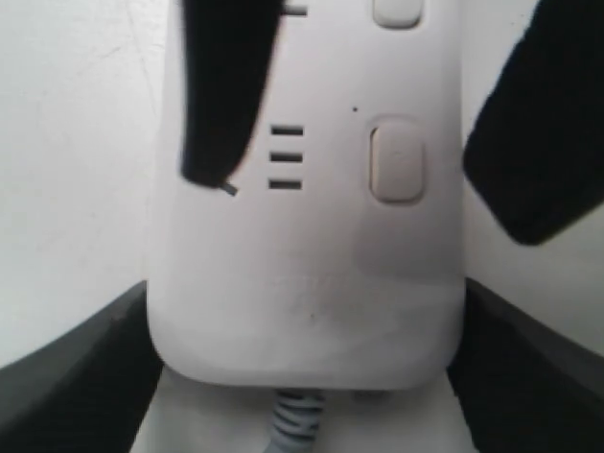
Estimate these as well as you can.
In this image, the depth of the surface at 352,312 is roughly 10.2 centimetres.
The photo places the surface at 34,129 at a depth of 13.2 centimetres.
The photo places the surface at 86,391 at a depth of 7.0 centimetres.
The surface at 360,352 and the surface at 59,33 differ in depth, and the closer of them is the surface at 360,352.
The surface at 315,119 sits 10.7 centimetres from the camera.
